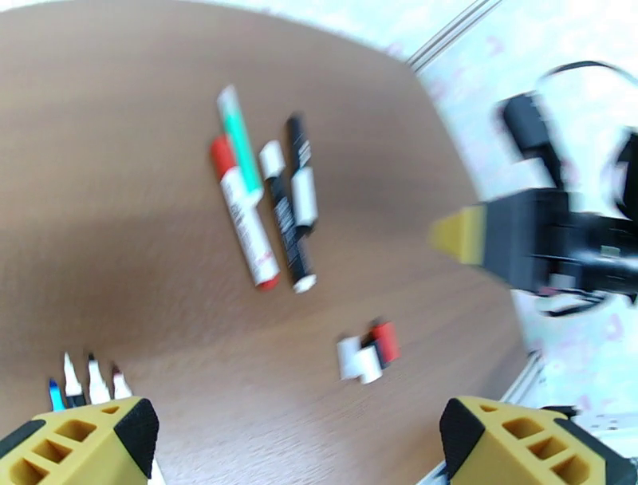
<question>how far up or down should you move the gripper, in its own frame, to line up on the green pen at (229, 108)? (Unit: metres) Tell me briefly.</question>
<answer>Go 0.070 metres up.</answer>
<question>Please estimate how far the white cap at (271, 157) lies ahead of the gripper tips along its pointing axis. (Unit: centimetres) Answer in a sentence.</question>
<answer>Counting only the direction the gripper points, the white cap at (271, 157) is ahead of the jaw tips by 26.8 centimetres.</answer>
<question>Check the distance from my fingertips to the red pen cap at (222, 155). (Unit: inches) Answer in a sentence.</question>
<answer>The red pen cap at (222, 155) lies roughly 9.9 inches from the fingertips.</answer>
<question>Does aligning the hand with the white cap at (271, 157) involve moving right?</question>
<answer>nope</answer>
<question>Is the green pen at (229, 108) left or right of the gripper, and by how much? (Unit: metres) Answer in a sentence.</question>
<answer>The off-center distance of the green pen at (229, 108) from the gripper centerline is 0.075 metres to the left.</answer>
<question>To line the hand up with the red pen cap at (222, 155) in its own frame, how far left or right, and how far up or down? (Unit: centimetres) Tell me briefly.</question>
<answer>You'd move 7.3 centimetres to the left and 2.9 centimetres up.</answer>
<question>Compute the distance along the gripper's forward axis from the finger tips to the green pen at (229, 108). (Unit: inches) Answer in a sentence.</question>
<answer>The approach depth from the fingertips to the green pen at (229, 108) is about 11.3 inches.</answer>
